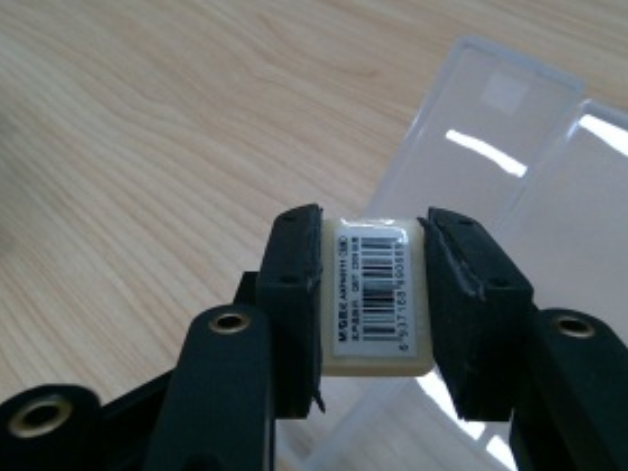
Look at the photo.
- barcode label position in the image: (x=373, y=297)
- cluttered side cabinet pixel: no cluttered side cabinet visible
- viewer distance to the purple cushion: not in view
